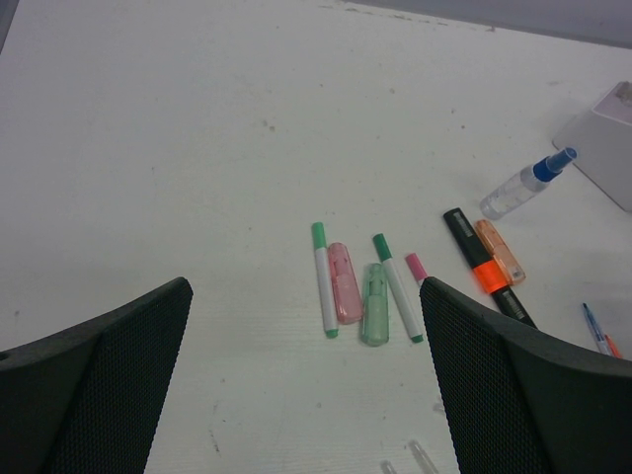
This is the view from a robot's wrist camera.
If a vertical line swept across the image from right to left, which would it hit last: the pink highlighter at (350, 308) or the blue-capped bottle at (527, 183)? The pink highlighter.
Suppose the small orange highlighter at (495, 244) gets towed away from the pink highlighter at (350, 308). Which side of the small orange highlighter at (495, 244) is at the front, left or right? Right.
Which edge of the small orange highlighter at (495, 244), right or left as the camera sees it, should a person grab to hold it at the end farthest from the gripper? Right.
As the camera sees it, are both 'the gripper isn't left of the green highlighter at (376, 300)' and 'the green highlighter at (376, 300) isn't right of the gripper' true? No.
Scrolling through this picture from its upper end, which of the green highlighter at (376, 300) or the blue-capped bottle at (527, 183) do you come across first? The blue-capped bottle.
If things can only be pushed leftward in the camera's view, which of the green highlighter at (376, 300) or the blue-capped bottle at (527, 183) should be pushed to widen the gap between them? The green highlighter.
